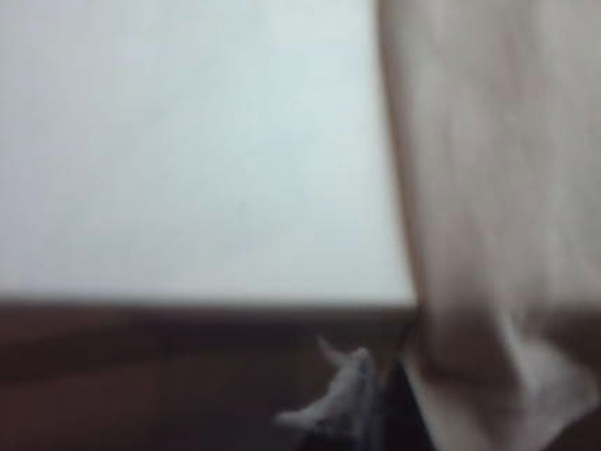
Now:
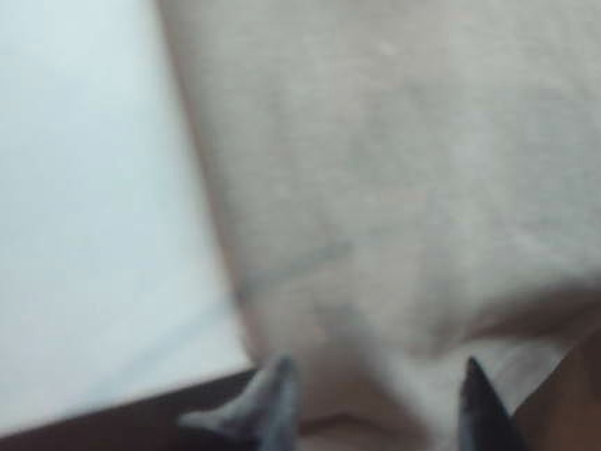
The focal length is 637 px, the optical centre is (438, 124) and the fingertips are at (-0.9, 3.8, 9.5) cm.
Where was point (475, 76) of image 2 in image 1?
[562, 149]
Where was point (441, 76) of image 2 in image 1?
[541, 143]
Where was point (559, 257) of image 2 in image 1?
out of view
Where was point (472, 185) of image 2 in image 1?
[557, 219]
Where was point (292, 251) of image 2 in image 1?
[449, 228]
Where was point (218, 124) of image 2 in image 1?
[414, 141]
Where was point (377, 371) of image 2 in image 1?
[494, 325]
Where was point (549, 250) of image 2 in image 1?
out of view
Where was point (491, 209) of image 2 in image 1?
[568, 240]
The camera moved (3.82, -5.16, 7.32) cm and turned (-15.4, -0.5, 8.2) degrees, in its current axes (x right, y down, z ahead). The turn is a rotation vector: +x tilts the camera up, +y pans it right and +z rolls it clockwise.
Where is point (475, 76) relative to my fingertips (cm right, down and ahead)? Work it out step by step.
In image 1: (562, 149)
Lens distortion: small
Corrected for the turn = (562, 149) rotated by (15.4, 0.5, -8.2) degrees = (561, -44)
Shift in y = -44 − 76 = -120 px
Pixels from centre = -44 − 124 = -168 px
Depth = (focal length × move down − pixels from centre × move ahead) / shift = (637 × (-5.16) − (-168) × 7.32) / (-120) = (-3286.92 − (-1229.76)) / (-120) = -2057.16 / (-120) = 17.1 cm
Right of the camera = (x − centre x) × depth / focal length = (475 − 438) × 17.1 / 637 = 1.0 cm
Down from the camera = (y − centre y) × depth / focal length = (76 − 124) × 17.1 / 637 = -1.3 cm
From the fingertips = (right, down, depth) − fingertips = (1.0, -1.3, 17.1) − (-0.9, 3.8, 9.5) = (1.9, -5.1, 7.6) cm
Between the fingers? no
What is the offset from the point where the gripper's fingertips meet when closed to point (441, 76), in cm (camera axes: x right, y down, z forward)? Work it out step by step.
In image 1: (541, 143)
Lens distortion: small
Corrected for the turn = (541, 143) rotated by (15.4, 0.5, -8.2) degrees = (539, -47)
Shift in y = -47 − 76 = -123 px
Pixels from centre = -47 − 124 = -171 px
Depth = (focal length × move down − pixels from centre × move ahead) / shift = (637 × (-5.16) − (-171) × 7.32) / (-123) = (-3286.92 − (-1251.72)) / (-123) = -2035.2 / (-123) = 16.5 cm
Right of the camera = (x − centre x) × depth / focal length = (441 − 438) × 16.5 / 637 = 0.1 cm
Down from the camera = (y − centre y) × depth / focal length = (76 − 124) × 16.5 / 637 = -1.2 cm
From the fingertips = (right, down, depth) − fingertips = (0.1, -1.2, 16.5) − (-0.9, 3.8, 9.5) = (1.0, -5.0, 7.0) cm
Between the fingers? no
